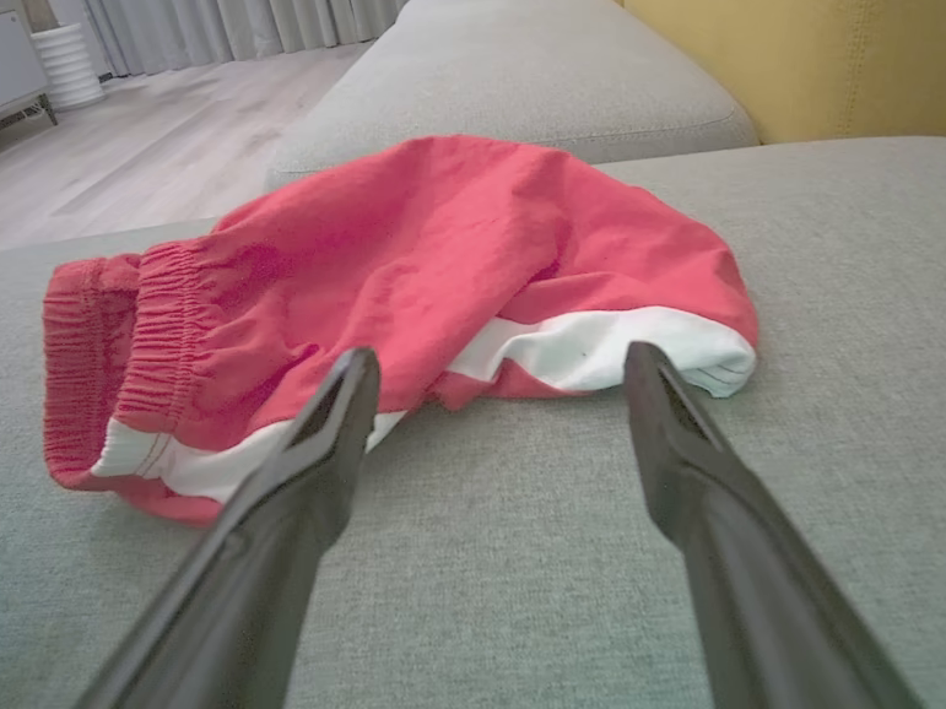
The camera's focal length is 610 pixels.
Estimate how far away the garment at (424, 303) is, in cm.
23.1
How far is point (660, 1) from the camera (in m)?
1.109
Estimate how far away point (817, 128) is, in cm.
59.3
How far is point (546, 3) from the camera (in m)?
1.261
